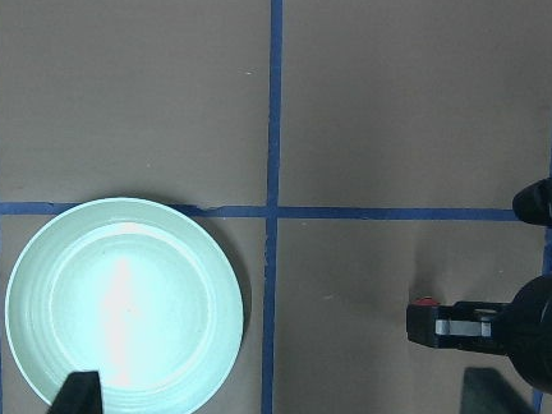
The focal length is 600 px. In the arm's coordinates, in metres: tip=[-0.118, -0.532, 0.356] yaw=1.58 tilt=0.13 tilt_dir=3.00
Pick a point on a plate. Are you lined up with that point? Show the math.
Plate: pixel (123, 290)
Going straight down, the gripper lands at: (253, 249)
Offset right in the picture ~ -0.113 m
Offset up in the picture ~ -0.033 m
Picture right, in the arm's axes = (cos(yaw), sin(yaw)) = (cos(1.58), sin(1.58)) = (-0.009, 1.000)
Picture up, in the arm's axes = (-sin(yaw), cos(yaw)) = (-1.000, -0.009)
Move = offset right * picture right + offset up * picture up = -0.113 * (-0.009, 1.000) + (-0.033) * (-1.000, -0.009) = (0.034, -0.113) m
New position = tip + move = (-0.118, -0.532) + (0.034, -0.113) = (-0.084, -0.645) m
Length of the move = sqrt(0.034**2 + (-0.113)**2) = 0.118 m
Lined up (within 0.02 m)? 0.118 >= 0.02, so no
